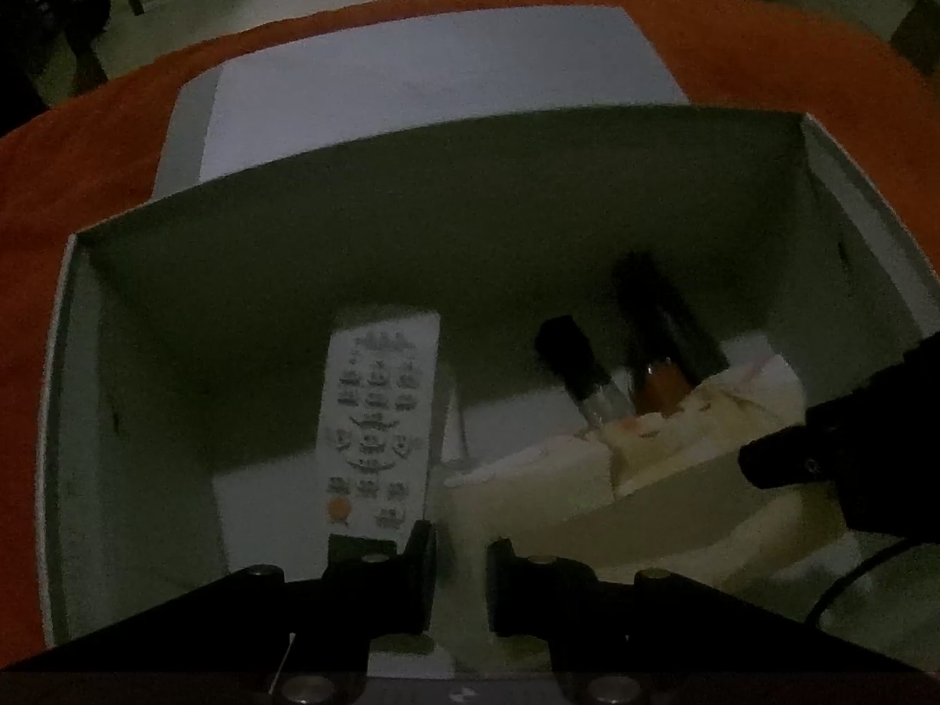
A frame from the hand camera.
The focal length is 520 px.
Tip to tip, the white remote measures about nine centimetres.
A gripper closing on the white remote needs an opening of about five centimetres.
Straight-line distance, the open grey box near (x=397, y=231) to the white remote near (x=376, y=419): eight centimetres.
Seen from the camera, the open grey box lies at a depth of twenty centimetres.
